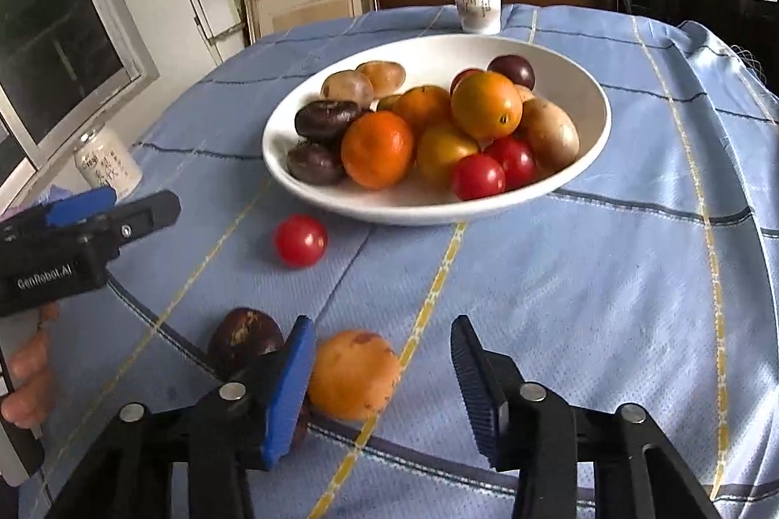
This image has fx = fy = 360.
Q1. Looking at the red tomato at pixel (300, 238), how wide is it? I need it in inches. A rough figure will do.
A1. 1 inch.

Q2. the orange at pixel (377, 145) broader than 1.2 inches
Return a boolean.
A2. True

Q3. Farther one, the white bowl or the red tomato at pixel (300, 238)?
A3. The white bowl.

